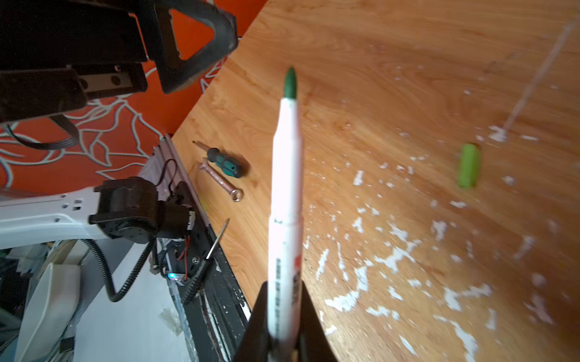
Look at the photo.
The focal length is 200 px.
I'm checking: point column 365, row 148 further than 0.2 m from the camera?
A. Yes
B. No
A.

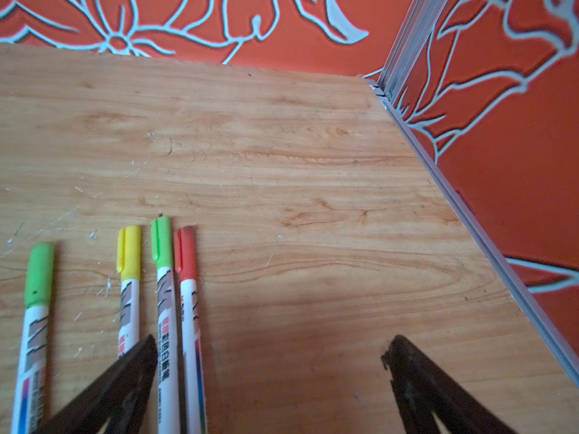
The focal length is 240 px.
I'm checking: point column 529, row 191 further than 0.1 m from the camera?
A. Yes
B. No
A.

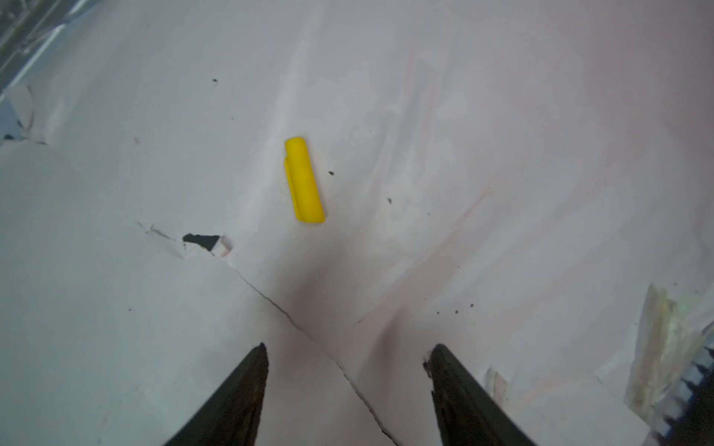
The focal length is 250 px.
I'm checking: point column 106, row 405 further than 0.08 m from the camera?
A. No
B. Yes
B.

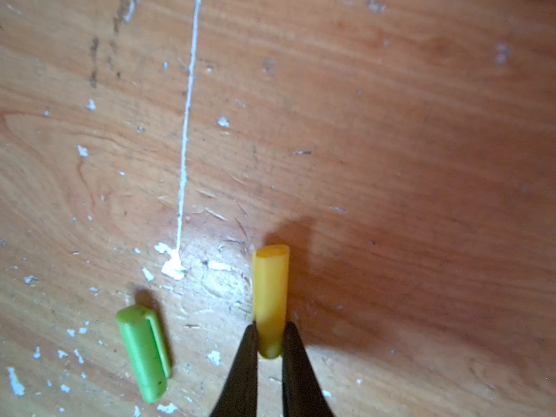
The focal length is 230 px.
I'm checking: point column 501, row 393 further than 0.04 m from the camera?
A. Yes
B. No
A.

